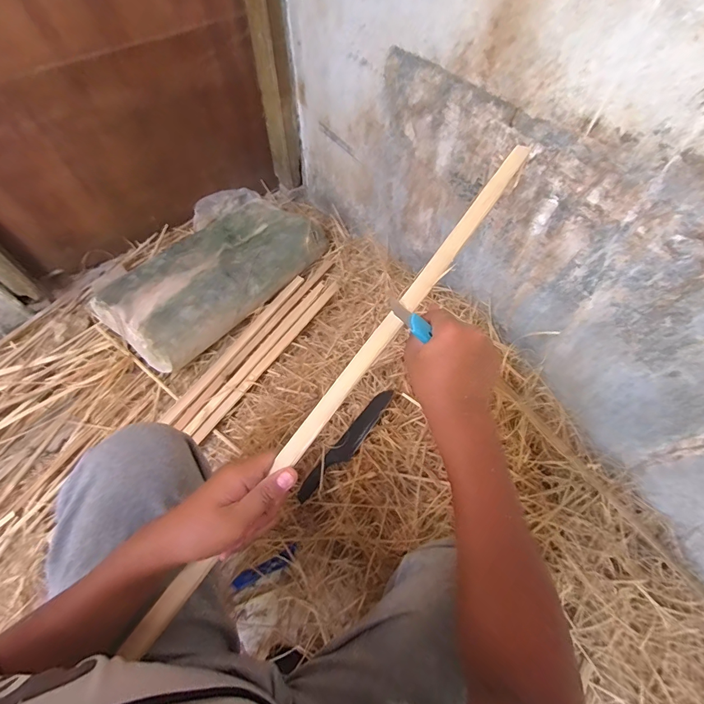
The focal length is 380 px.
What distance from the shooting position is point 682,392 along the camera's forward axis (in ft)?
1.926

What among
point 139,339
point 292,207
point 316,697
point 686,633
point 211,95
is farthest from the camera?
point 292,207

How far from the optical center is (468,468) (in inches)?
13.37

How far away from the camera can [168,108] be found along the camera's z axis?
39.81 inches

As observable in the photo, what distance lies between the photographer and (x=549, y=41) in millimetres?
497

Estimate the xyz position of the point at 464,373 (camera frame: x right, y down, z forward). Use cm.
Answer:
(10.5, 2.0, 35.2)

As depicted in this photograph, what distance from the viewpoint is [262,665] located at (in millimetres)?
428

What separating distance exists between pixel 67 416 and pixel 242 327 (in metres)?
0.458

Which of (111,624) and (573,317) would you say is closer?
(111,624)

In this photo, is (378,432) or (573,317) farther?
(378,432)

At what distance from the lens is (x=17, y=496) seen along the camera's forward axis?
80.3cm

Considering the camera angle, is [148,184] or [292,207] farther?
[292,207]

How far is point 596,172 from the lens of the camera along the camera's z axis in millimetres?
533

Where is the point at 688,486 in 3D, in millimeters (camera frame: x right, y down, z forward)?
(593, 238, 666)

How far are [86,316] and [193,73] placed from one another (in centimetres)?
70.8

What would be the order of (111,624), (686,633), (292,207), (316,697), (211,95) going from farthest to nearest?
(292,207) > (211,95) > (686,633) > (316,697) > (111,624)

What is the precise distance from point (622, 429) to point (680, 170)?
460 mm

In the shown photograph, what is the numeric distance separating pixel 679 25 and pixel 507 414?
2.001 feet

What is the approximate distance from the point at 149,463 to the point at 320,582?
463 millimetres

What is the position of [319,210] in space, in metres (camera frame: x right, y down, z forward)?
(-0.115, -0.497, 1.325)

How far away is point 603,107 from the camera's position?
0.486 m

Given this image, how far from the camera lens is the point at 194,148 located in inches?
44.23

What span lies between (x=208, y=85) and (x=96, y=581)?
1163 millimetres
